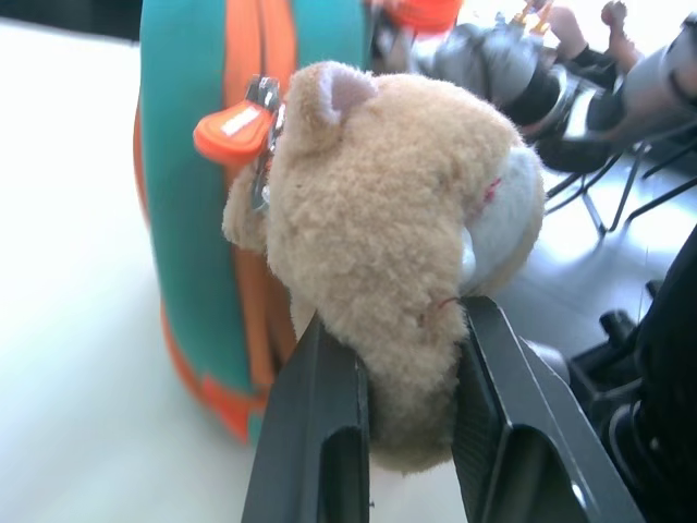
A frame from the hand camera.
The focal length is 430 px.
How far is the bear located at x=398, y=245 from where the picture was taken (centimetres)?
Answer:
6.7 centimetres
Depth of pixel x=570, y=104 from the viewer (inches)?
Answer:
15.7 inches
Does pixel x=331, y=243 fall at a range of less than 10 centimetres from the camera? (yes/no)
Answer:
yes
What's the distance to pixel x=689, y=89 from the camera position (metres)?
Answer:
0.320 metres
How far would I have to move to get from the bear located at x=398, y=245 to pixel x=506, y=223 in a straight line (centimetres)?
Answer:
2.9 centimetres
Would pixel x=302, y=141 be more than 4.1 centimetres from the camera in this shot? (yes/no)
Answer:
yes
